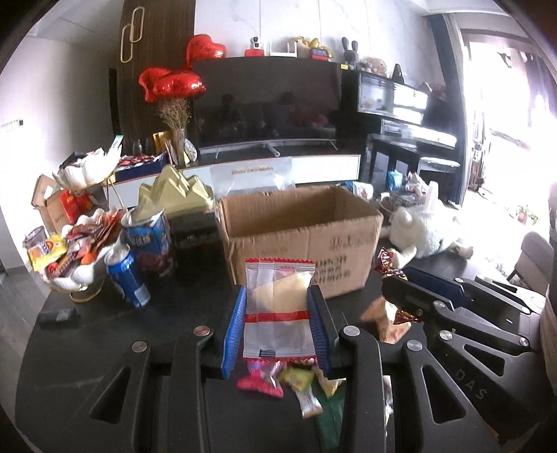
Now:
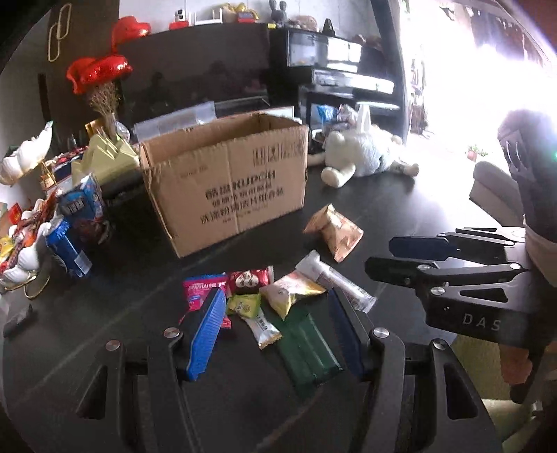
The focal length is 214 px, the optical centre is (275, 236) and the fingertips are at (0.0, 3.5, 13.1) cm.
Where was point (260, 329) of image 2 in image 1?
[306, 401]
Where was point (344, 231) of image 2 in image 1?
[395, 325]
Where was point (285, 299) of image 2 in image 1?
[334, 382]
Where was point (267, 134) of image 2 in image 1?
[346, 223]
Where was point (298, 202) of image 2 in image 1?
[360, 283]
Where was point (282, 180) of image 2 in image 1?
[351, 264]
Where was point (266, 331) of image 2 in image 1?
[311, 404]
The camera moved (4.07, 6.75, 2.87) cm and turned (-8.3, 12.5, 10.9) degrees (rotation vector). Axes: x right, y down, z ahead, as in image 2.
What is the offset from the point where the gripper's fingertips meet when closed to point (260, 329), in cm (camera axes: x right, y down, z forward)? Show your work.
In image 1: (306, 401)
Lens distortion: too large to triangulate
Depth ≈ 20.9 cm
Right of the camera ≈ -1.6 cm
Down from the camera ≈ 9.7 cm
Offset = (right, down, depth) − fingertips = (-1.6, 9.7, 20.9) − (0.0, 3.5, 13.1) = (-1.6, 6.2, 7.8) cm
Between the fingers? no
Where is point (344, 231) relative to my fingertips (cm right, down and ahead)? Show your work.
In image 1: (395, 325)
Lens distortion: too large to triangulate
Depth ≈ 29.2 cm
Right of the camera ≈ 9.7 cm
Down from the camera ≈ -0.8 cm
Offset = (right, down, depth) − fingertips = (9.7, -0.8, 29.2) − (0.0, 3.5, 13.1) = (9.7, -4.3, 16.1) cm
Between the fingers? no
